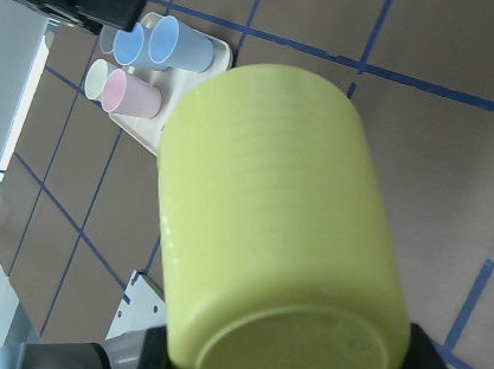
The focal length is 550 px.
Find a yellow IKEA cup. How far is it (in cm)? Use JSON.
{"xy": [289, 324], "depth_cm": 12.2}
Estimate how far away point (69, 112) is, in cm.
123.4
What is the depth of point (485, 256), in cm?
52.0
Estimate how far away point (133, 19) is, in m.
0.33
